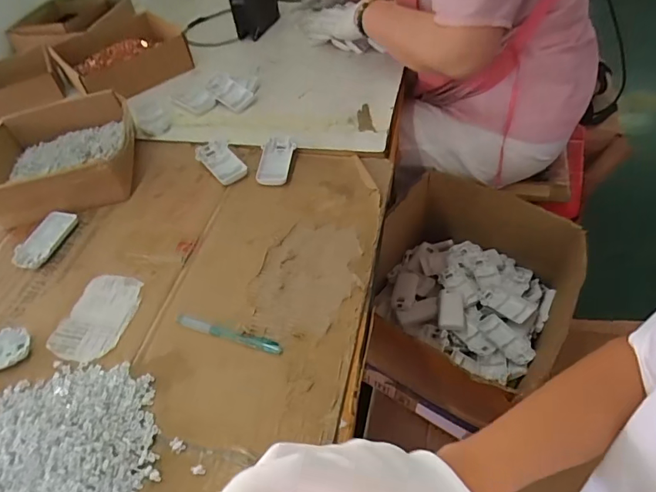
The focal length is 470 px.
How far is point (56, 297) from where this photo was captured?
57.2cm

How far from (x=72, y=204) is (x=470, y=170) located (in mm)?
630

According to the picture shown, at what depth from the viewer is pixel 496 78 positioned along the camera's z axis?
0.736 meters

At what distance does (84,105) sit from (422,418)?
2.550 ft

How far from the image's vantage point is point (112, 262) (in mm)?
600

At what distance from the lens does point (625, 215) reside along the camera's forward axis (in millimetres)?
1641

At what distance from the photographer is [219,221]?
0.631 meters

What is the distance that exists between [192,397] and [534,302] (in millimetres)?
577

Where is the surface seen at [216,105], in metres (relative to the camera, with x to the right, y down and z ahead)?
(-0.186, -0.233, 0.781)

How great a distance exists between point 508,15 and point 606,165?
25.78 inches

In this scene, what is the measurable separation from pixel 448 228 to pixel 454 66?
0.312 metres

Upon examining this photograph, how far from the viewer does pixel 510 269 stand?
2.880 ft

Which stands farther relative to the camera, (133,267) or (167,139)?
(167,139)

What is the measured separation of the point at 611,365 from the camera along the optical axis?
37.6cm

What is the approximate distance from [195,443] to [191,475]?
28mm

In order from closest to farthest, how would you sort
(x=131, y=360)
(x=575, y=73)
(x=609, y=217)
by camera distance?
(x=131, y=360)
(x=575, y=73)
(x=609, y=217)

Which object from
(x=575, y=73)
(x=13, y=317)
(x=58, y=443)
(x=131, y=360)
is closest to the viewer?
(x=58, y=443)

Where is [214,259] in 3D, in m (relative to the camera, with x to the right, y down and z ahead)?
(-0.143, 0.018, 0.584)

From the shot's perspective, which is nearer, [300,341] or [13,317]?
[300,341]

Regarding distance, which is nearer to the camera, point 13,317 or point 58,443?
point 58,443

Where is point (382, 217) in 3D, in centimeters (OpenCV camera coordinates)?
(7.0, -3.7, 60.5)

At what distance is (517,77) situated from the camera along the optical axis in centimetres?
72.4

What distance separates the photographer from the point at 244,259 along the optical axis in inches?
23.08
